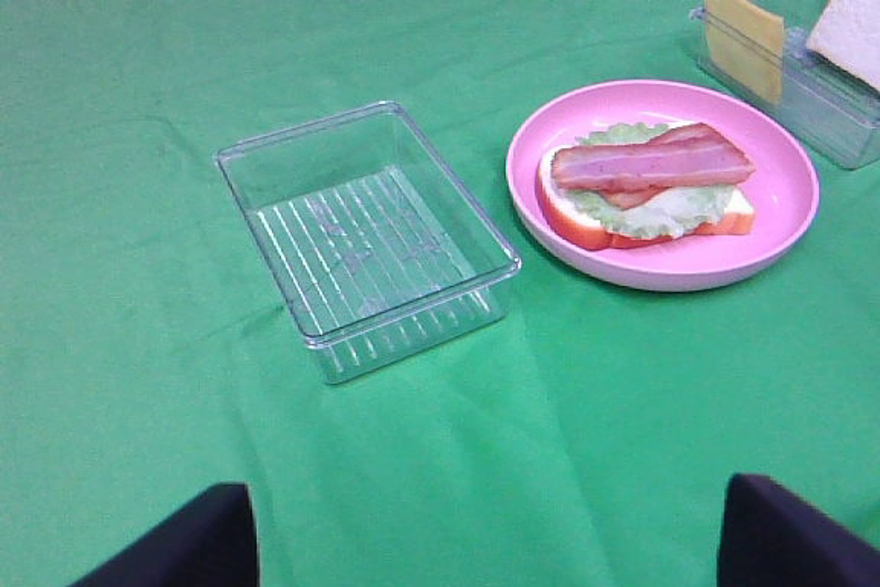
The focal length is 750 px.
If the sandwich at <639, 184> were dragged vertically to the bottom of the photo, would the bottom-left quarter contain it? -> no
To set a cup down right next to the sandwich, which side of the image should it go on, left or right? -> right
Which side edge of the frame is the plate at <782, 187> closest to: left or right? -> right
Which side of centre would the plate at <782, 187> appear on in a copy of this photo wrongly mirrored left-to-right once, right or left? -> left
